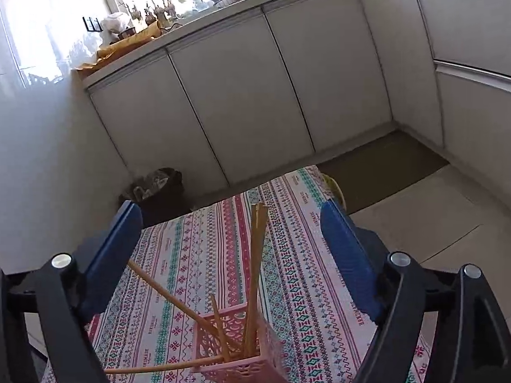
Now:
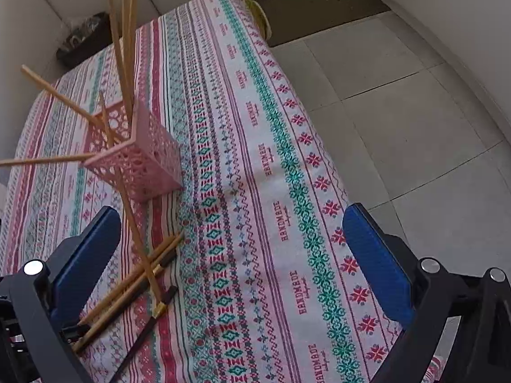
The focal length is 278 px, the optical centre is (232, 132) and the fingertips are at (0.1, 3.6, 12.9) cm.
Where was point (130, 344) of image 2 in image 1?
out of view
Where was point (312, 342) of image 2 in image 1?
out of view
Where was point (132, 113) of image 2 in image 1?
[257, 329]
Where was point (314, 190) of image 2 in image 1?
[418, 375]
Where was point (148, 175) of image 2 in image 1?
[258, 376]
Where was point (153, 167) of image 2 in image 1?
[267, 372]
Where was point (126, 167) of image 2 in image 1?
[241, 372]
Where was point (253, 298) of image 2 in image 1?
out of view
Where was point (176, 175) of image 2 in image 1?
[283, 373]
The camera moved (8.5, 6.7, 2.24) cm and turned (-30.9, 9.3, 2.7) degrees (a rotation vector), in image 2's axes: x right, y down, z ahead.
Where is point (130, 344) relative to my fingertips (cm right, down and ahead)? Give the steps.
Same point in image 1: out of view, so can't triangulate
Depth by eye ~ 21.3 cm
Right of the camera ~ -10.7 cm
Down from the camera ~ 22.3 cm
Offset = (right, down, depth) - fingertips = (-10.7, 22.3, 21.3) - (0.1, 3.6, 12.9) = (-10.8, 18.7, 8.4) cm
Between the fingers? no
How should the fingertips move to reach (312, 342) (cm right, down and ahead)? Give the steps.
Same point in image 1: out of view, so can't triangulate
Depth by eye ~ 17.0 cm
Right of the camera ~ 6.4 cm
Down from the camera ~ 17.0 cm
Offset = (right, down, depth) - fingertips = (6.4, 17.0, 17.0) - (0.1, 3.6, 12.9) = (6.3, 13.4, 4.1) cm
Between the fingers? no
